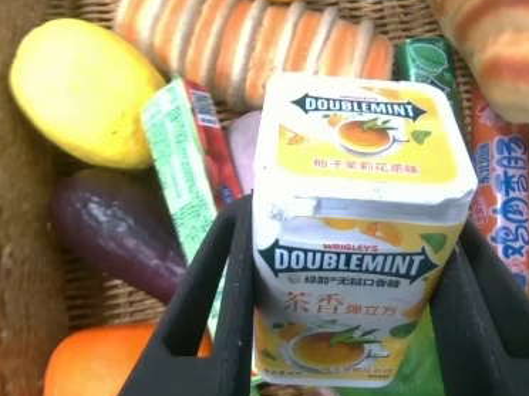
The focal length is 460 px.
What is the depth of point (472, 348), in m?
0.096
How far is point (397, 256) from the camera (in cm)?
10.7
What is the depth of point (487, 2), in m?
0.202
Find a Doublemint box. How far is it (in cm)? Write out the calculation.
Pixel: (360, 236)
Opposite edges: (252, 224), (452, 253)
Apparent span = √((452 - 252)² + (253 - 224)²) = 202 px
True span ≈ 4.6 cm
Distance from the camera = focal length · true span / apparent span = 460 · 4.6 / 202 = 10.5 cm
